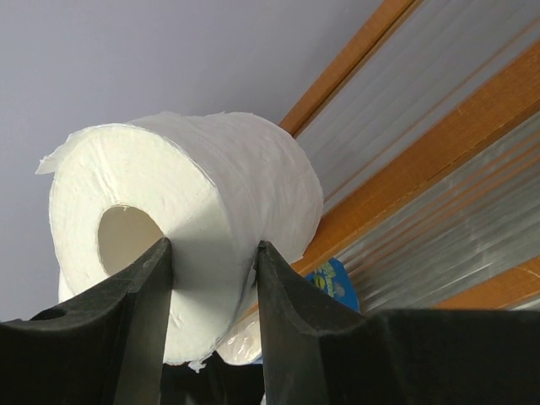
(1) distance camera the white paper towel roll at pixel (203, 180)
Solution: 129 mm
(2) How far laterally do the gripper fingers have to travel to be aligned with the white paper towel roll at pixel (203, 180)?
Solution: 3 mm left
